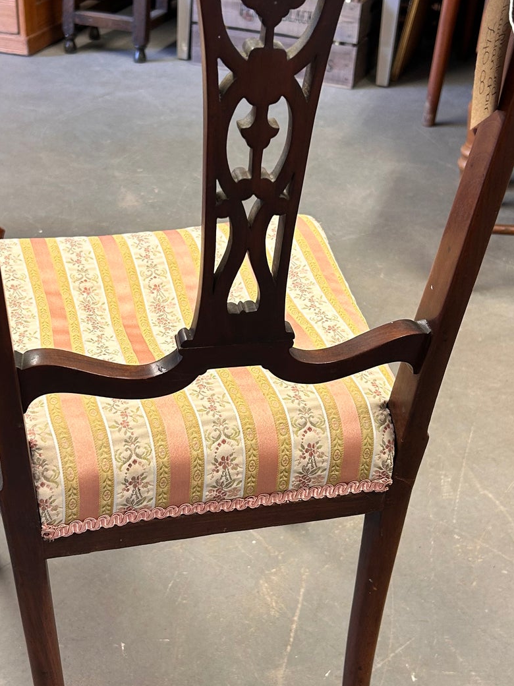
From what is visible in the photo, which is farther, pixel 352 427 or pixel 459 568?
pixel 459 568

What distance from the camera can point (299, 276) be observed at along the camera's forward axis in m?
1.05

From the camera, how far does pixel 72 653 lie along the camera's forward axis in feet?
4.10

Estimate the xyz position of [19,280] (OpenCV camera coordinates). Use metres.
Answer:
(-0.26, -0.07, 1.01)

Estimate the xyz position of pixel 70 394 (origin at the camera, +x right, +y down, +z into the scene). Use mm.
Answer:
(-170, 46, 829)

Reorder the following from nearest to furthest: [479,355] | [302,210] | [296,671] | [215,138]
[215,138] → [296,671] → [479,355] → [302,210]

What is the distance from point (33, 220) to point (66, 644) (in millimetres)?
1230

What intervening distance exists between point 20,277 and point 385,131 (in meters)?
2.00

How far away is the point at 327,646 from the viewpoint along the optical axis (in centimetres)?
129

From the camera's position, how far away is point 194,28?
3.65 meters

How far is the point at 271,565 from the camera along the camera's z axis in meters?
1.40

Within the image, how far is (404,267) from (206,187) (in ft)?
4.98

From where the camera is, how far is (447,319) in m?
0.80

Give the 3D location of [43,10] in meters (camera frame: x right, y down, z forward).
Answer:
(-0.78, -1.22, 3.32)

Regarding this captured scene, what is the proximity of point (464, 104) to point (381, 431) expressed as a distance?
2417 mm

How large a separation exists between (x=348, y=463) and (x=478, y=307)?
126 centimetres

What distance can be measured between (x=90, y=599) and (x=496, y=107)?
92cm

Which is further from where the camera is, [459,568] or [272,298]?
[459,568]

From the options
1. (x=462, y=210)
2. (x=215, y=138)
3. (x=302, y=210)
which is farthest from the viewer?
(x=302, y=210)

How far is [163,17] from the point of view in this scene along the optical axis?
3762 millimetres

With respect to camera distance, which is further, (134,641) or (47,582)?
(134,641)

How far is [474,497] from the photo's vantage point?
1549 mm

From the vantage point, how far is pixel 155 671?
123cm
